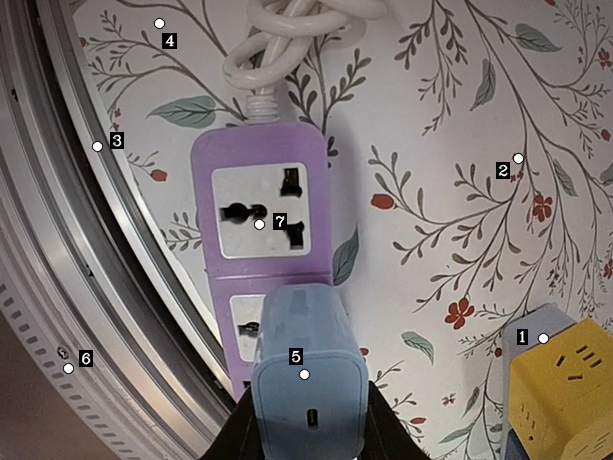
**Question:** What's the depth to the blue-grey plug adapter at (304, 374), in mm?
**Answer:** Roughly 68 millimeters

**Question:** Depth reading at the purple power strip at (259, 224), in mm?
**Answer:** Roughly 117 millimeters

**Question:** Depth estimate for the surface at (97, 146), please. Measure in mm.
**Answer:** Roughly 151 millimeters

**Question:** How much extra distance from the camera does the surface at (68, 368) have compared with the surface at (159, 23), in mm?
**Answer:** Roughly 57 millimeters

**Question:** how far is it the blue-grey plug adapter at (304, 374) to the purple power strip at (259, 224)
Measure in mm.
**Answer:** Roughly 62 millimeters

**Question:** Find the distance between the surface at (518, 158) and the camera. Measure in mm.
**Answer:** Roughly 137 millimeters

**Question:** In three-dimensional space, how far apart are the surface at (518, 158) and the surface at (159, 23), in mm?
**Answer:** Roughly 185 millimeters

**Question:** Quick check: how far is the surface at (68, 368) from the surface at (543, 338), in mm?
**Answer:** Roughly 305 millimeters

